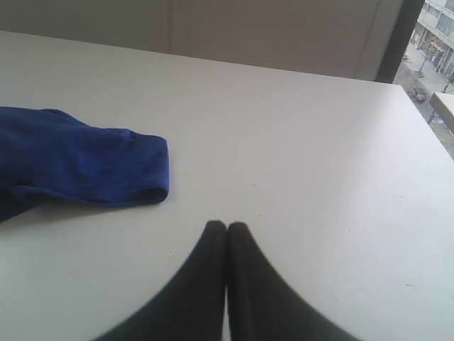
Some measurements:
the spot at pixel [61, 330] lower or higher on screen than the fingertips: Lower.
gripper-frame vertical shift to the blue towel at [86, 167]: 7.5 cm down.
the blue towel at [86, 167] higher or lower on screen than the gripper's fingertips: Higher.
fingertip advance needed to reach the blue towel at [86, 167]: 26.1 cm.
